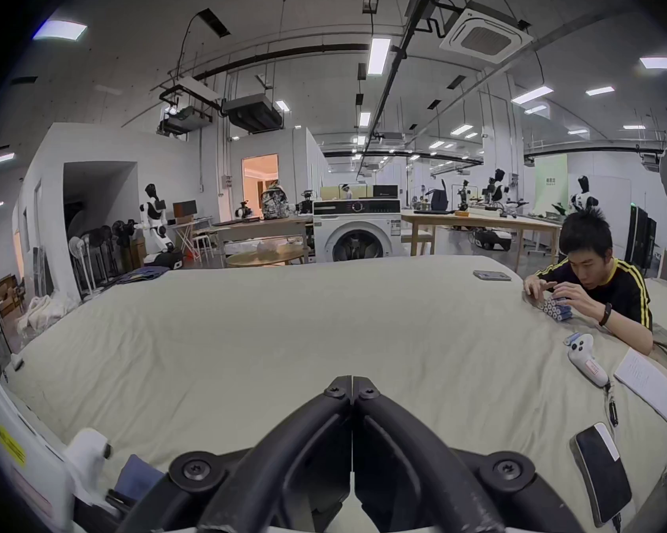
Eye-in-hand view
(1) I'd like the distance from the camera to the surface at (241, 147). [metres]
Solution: 5.891
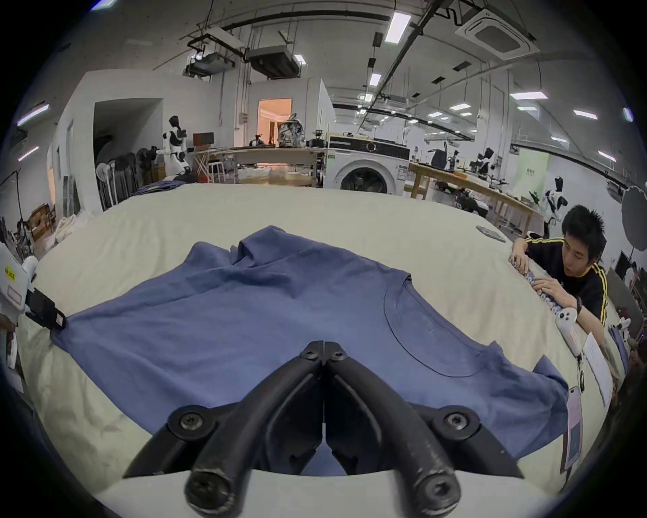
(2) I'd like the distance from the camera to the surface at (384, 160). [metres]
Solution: 1.197
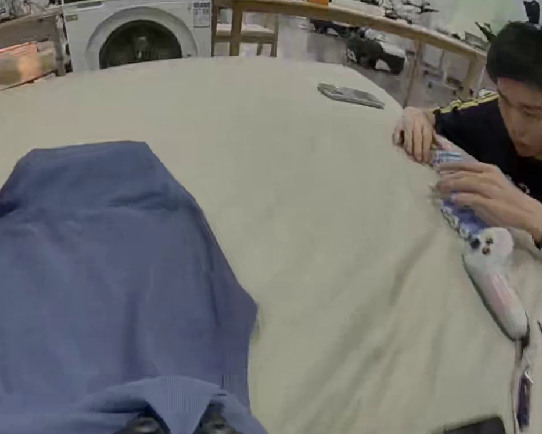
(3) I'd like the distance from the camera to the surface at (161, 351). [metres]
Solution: 0.225
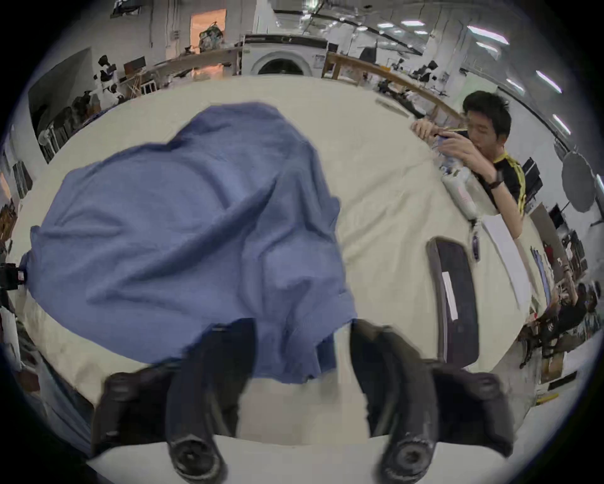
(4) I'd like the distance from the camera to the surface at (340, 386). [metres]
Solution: 0.111
